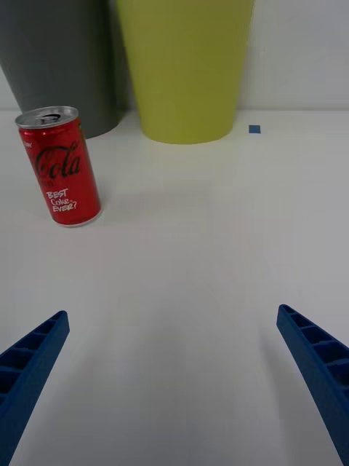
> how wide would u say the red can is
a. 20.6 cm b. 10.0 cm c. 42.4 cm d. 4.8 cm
d. 4.8 cm
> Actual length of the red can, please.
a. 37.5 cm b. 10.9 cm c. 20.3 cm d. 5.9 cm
b. 10.9 cm
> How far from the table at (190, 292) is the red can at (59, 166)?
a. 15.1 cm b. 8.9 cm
a. 15.1 cm
